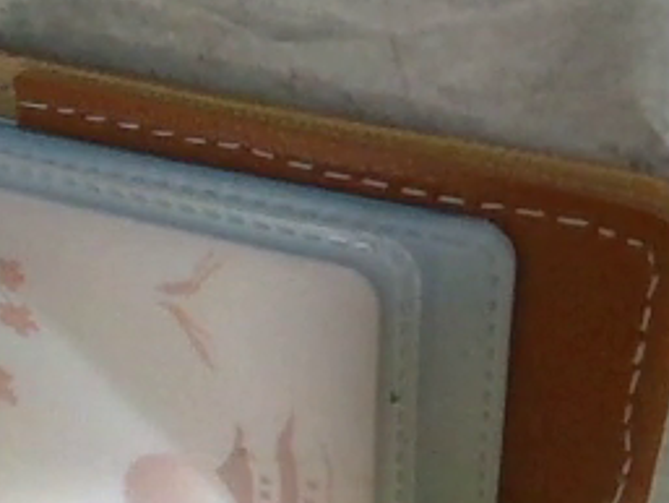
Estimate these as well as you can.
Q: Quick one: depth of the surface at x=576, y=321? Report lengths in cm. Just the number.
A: 7.7
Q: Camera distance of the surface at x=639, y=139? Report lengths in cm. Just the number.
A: 7.1
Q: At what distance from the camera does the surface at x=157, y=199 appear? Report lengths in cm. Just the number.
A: 8.4
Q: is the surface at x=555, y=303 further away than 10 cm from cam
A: No.
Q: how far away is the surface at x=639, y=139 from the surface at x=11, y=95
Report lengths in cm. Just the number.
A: 5.2
